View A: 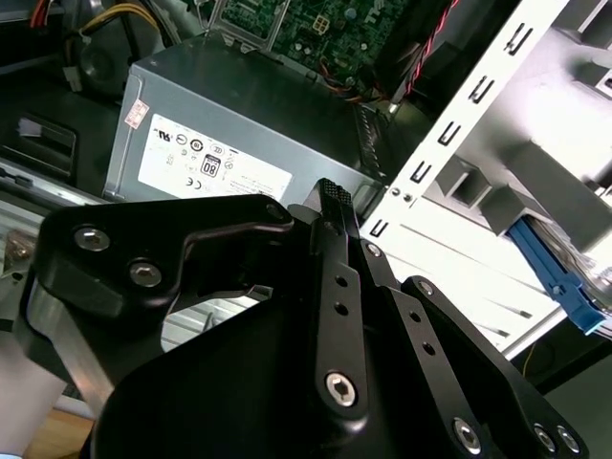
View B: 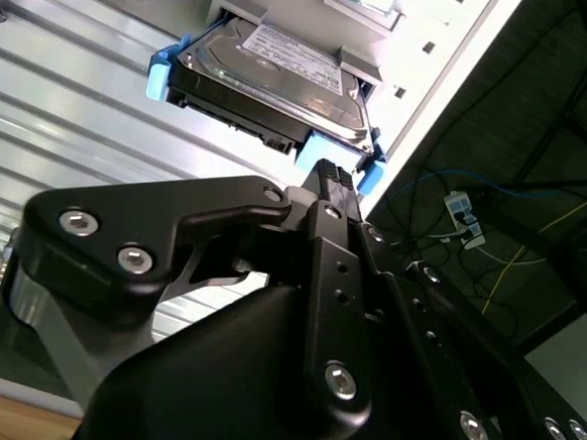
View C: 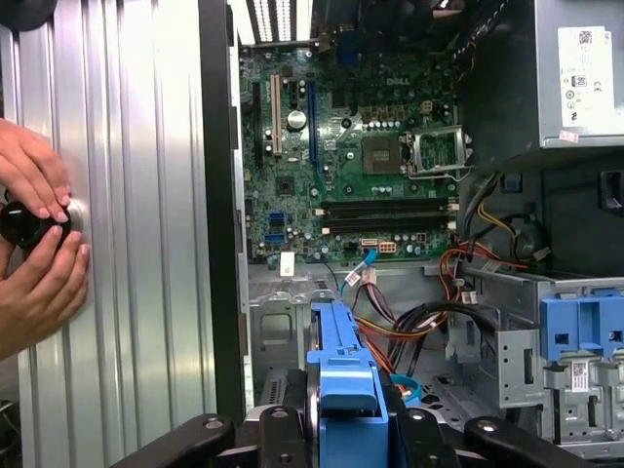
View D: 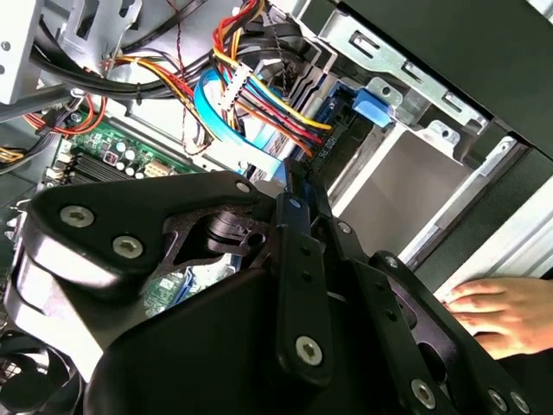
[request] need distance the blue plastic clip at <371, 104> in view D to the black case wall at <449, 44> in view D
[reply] approx. 1.4 inches
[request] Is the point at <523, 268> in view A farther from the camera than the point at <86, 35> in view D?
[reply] yes
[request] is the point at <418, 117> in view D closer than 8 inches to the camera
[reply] yes
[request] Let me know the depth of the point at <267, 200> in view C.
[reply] approx. 17.1 inches
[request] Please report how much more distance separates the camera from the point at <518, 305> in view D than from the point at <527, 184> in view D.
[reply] approx. 8.2 inches
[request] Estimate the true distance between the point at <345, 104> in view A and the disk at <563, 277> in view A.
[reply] approx. 8.3 inches
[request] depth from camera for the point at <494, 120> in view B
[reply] approx. 44.8 inches
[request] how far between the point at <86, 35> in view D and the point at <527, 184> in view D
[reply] approx. 10.7 inches
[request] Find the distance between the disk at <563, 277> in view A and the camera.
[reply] approx. 11.0 inches
